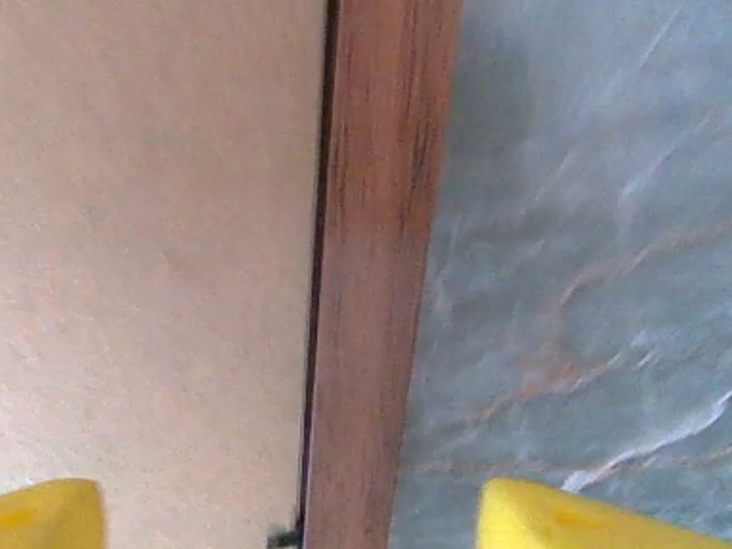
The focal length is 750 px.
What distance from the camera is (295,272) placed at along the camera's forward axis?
12.3 centimetres

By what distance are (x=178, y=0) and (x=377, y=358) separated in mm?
68

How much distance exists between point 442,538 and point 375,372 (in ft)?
0.152

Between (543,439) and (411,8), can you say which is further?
(543,439)

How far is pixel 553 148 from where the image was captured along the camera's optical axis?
0.117m

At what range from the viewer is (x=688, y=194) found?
0.122 metres

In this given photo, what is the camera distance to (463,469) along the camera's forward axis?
149mm

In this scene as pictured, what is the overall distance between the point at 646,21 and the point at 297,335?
0.238 ft

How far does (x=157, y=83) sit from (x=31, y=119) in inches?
0.82

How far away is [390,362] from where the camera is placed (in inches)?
5.26

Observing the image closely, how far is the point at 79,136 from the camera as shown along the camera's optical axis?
11.0cm

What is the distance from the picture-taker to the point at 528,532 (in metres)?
0.080

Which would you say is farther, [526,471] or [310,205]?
[526,471]

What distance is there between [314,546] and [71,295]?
74 mm

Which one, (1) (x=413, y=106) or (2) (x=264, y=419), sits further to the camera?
(2) (x=264, y=419)

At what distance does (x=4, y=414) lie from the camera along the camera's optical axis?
0.443ft

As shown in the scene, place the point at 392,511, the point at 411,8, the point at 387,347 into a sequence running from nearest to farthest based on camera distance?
the point at 411,8
the point at 387,347
the point at 392,511

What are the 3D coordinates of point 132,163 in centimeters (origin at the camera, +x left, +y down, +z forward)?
(3.6, -1.7, 11.2)

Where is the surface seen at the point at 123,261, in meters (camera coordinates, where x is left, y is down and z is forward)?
(0.040, -0.002, 0.120)

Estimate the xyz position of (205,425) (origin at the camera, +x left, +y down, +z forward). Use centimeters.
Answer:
(3.0, 2.8, 13.9)

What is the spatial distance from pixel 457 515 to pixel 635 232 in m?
0.068

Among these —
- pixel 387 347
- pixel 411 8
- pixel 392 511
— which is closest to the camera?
pixel 411 8

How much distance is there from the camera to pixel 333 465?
14.5 centimetres
